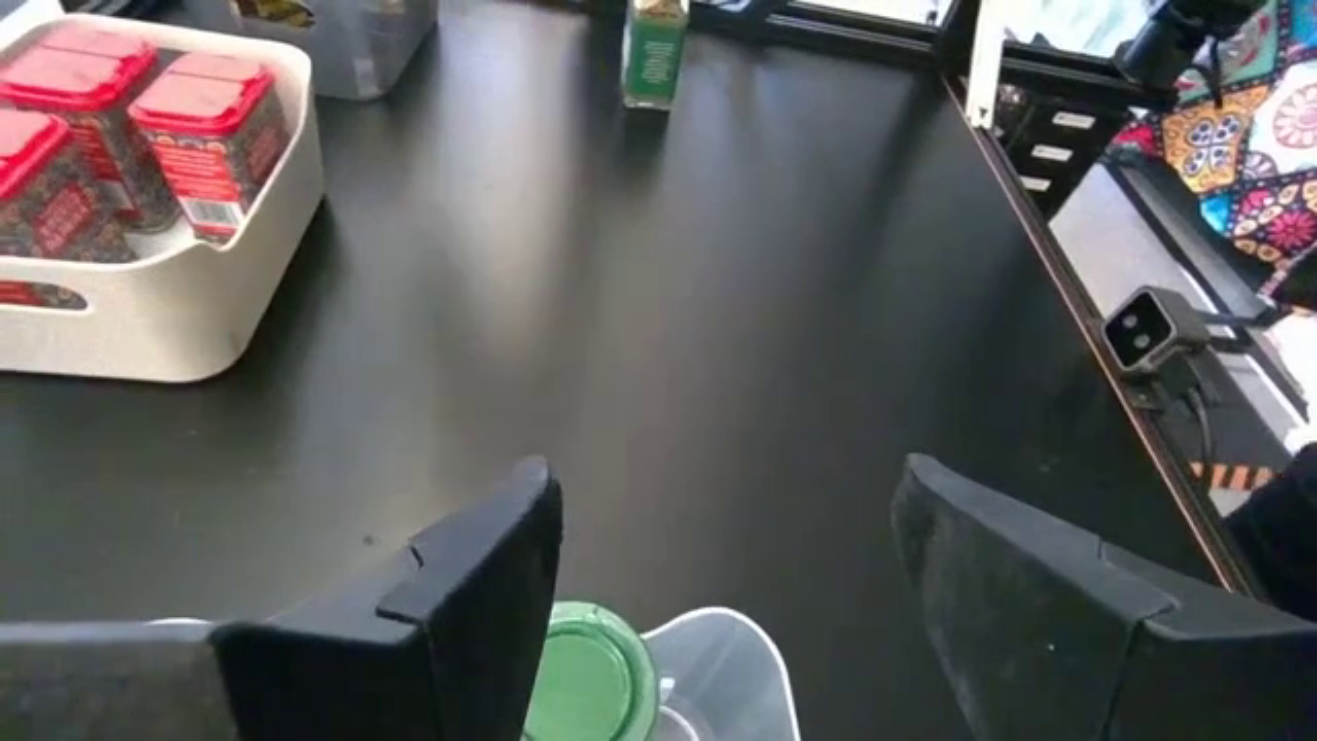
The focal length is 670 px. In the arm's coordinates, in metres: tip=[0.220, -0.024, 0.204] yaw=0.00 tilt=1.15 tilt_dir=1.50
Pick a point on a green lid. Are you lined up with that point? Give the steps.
Green lid: at (587, 669)
Going straight down, the gripper lands at: (654, 684)
Offset right in the image ≈ -0.017 m
Offset up in the image ≈ 0.002 m
Image right, in the arm's axes = (cos(yaw), sin(yaw)) = (cos(0.00), sin(0.00)) = (1.000, 0.000)
Image up, in the arm's axes = (-sin(yaw), cos(yaw)) = (0.000, 1.000)
Move = offset right × image right + offset up × image up = -0.017 × (1.000, 0.000) + 0.002 × (0.000, 1.000) = (-0.017, 0.002) m
Goal = tip + move = (0.220, -0.024) + (-0.017, 0.002) = (0.203, -0.022) m
Length of the move = √((-0.017)² + 0.002²) = 0.017 m
Lined up (within 0.02 m)? 0.017 < 0.02, so yes
